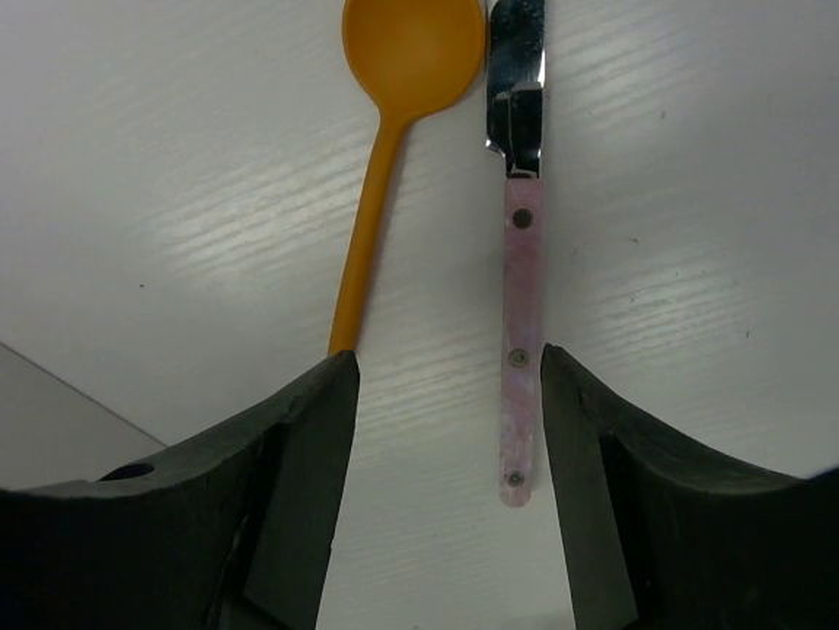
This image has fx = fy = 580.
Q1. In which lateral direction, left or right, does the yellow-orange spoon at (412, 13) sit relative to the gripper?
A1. Left, no doubt.

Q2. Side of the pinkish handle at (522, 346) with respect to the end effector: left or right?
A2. The answer is right.

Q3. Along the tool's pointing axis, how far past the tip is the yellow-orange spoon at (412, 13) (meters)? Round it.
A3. It's 0.08 m.

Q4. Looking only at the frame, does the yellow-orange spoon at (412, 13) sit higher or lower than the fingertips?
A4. In the frame, the yellow-orange spoon at (412, 13) appears higher than the fingertips.

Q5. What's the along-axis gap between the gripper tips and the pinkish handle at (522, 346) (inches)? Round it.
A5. The pinkish handle at (522, 346) is 1 in ahead.

